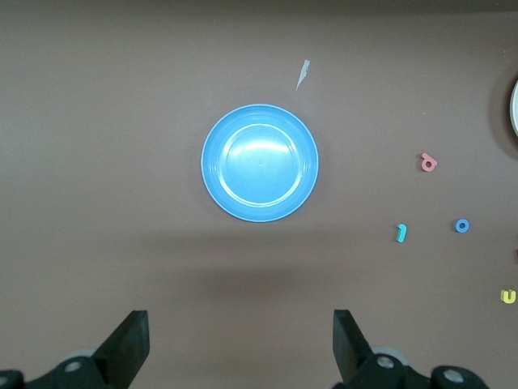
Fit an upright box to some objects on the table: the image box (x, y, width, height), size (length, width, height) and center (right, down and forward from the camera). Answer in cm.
1. blue plate: [201, 104, 118, 118]; [19.3, 19.3, 1.8]; [0.2, -5.3, 54.4] cm

